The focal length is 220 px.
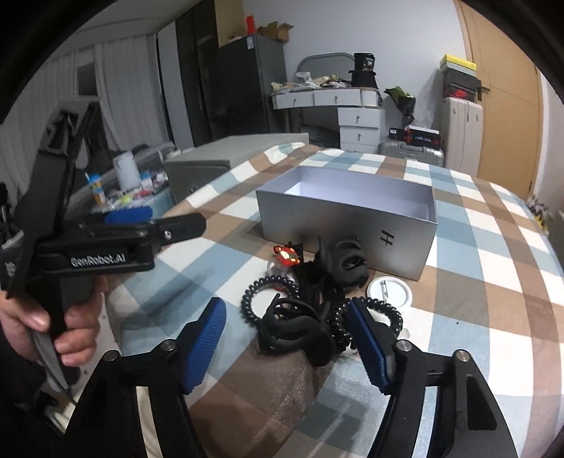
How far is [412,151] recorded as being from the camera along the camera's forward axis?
116.6 centimetres

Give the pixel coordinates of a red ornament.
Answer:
(287, 255)

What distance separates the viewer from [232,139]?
782 mm

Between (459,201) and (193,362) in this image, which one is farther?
(459,201)

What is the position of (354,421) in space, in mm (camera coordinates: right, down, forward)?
(41, 109, 95)

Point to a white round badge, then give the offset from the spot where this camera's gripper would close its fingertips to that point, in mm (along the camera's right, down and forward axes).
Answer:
[390,291], offset (89, 5, 45)

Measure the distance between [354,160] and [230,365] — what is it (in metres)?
0.538

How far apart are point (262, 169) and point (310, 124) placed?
1901 millimetres

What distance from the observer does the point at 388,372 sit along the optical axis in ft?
0.201

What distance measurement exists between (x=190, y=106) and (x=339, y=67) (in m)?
1.885

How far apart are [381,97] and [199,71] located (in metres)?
2.075

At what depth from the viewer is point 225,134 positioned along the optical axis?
218.5 centimetres

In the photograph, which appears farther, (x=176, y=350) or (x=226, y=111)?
(x=226, y=111)

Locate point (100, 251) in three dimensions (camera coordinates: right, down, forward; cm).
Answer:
(-9.6, 0.3, 8.1)

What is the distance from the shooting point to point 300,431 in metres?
0.095

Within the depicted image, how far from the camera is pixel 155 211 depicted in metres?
0.758

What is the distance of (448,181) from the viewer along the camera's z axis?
1.253 feet

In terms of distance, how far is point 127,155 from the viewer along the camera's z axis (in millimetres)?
876

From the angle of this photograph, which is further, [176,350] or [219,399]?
[219,399]
